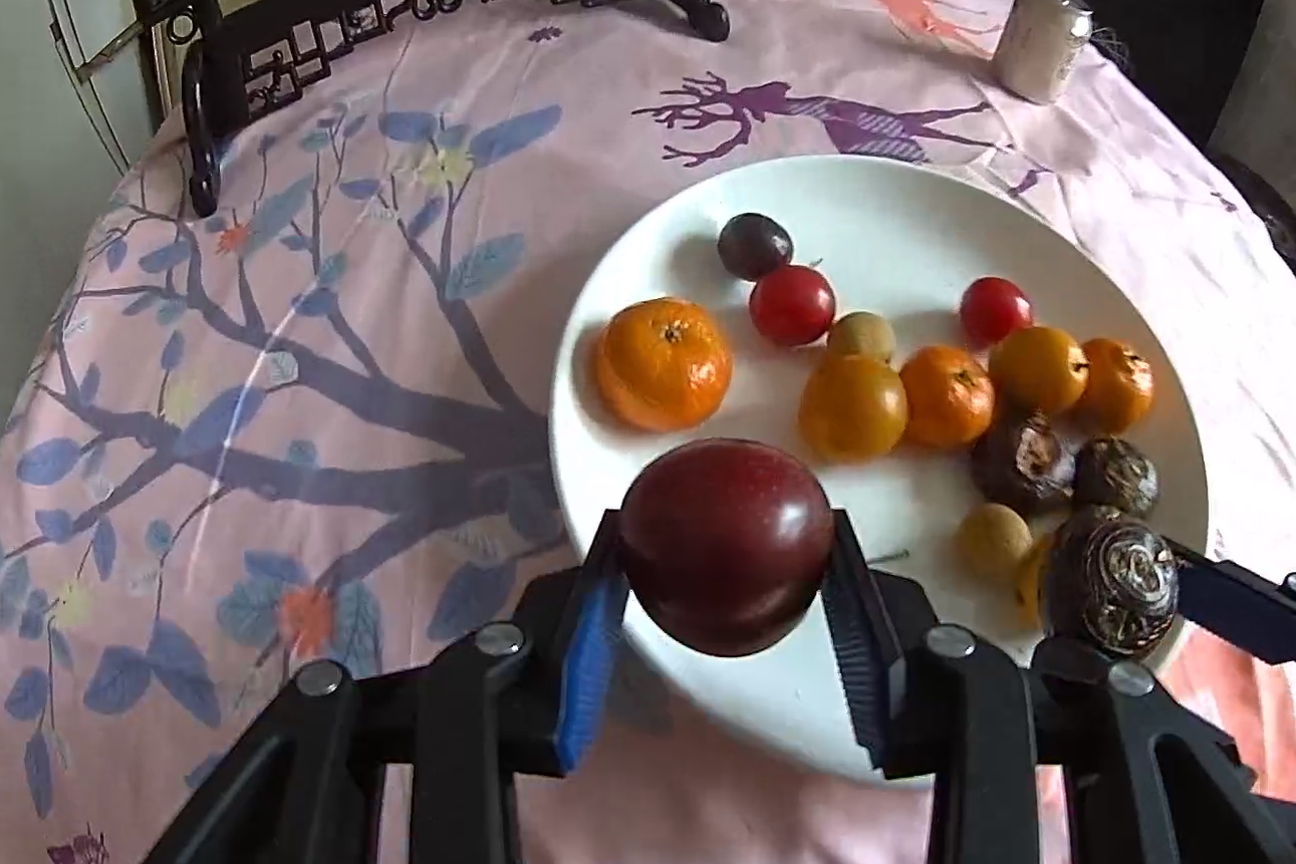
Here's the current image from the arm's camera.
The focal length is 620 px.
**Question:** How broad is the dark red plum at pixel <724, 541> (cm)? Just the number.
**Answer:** 3.6

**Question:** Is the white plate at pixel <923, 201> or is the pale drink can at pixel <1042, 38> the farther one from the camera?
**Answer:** pale drink can

